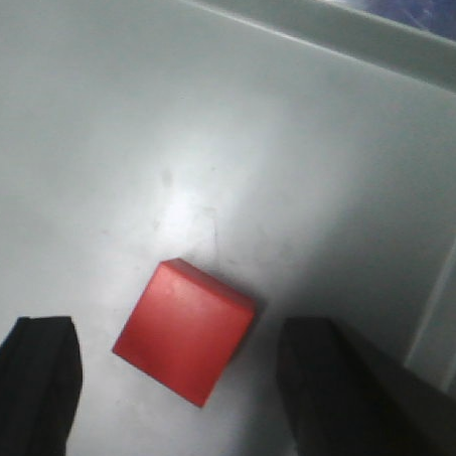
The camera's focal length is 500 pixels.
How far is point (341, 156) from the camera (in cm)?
18.5
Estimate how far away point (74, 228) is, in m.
0.205
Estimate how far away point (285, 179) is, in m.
0.188
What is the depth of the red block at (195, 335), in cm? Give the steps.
Physical size ≈ 3.5 cm
Opposite edges: (137, 302), (231, 356)
Size in pixels = sqrt((231 - 137)^2 + (356 - 302)^2) = 108 px
Distance = focal length * physical size / size in pixels = 500 * 3.5 / 108 = 16.2 cm
